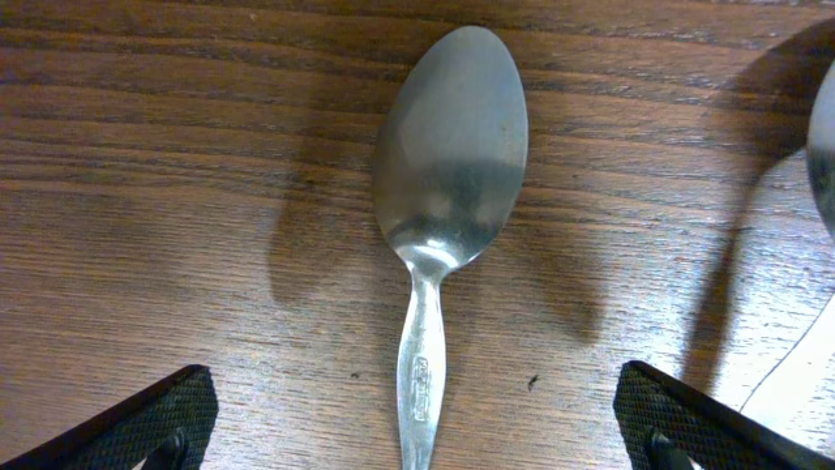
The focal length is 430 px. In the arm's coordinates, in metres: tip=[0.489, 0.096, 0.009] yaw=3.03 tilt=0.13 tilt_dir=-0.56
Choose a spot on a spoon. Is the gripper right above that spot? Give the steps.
Spoon: pixel (450, 154)
Spot straight below the gripper: (417, 366)
Offset right in the picture ≈ 0.006 m
Offset up in the picture ≈ 0.052 m
Picture right, in the arm's axes = (cos(yaw), sin(yaw)) = (cos(3.03), sin(3.03)) = (-0.994, 0.111)
Picture up, in the arm's axes = (-sin(yaw), cos(yaw)) = (-0.111, -0.994)
Move = offset right × picture right + offset up × picture up = 0.006 × (-0.994, 0.111) + 0.052 × (-0.111, -0.994) = (-0.012, -0.051) m
Target = tip + move = (0.489, 0.096) + (-0.012, -0.051) = (0.477, 0.045) m
Length of the move = √((-0.012)² + (-0.051)²) = 0.052 m
Lined up (within 0.02 m)? 0.052 ≥ 0.02, so no
